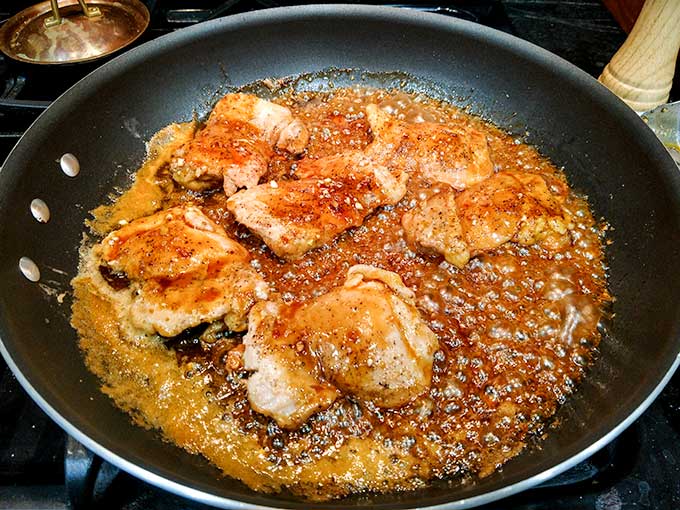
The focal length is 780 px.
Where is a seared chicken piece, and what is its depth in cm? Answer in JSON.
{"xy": [342, 349], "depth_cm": 39.5}
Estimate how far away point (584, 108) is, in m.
0.506
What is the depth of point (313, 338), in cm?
40.1
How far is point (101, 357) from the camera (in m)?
0.423
